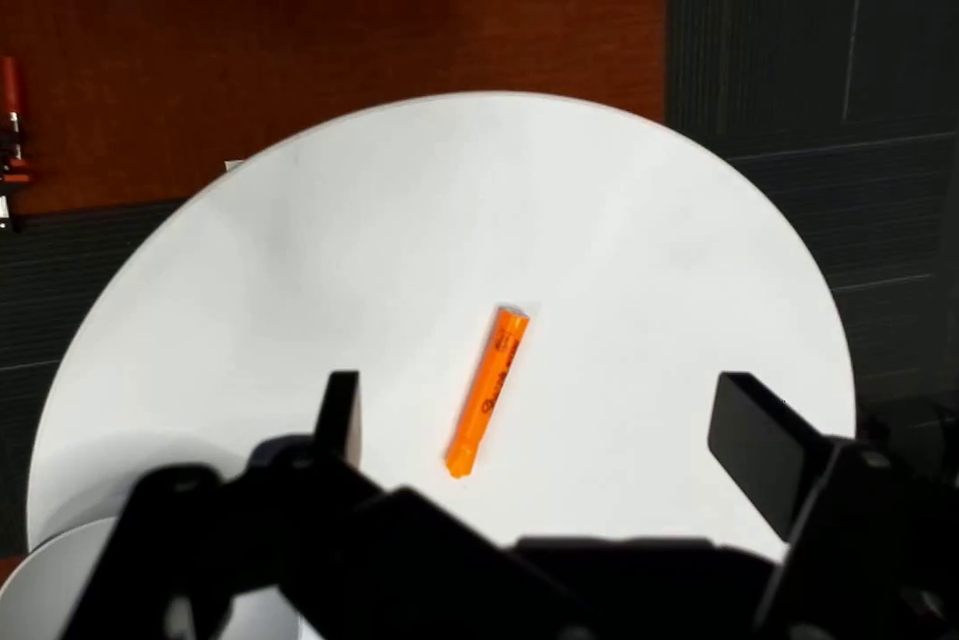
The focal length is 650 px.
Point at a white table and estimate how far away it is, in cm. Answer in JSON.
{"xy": [592, 222], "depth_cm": 41.3}
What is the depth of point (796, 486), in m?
0.126
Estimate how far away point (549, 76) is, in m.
1.105
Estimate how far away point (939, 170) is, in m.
1.296
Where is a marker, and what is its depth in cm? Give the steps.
Position in the image: (486, 394)
Endpoints: (452, 475), (515, 309)
Size in pixels = √((515 - 452)² + (475 - 309)²) = 178 px
Physical size ≈ 11.7 cm
Depth = focal length × physical size / size in pixels = 650 × 11.7 / 178 = 42.7 cm
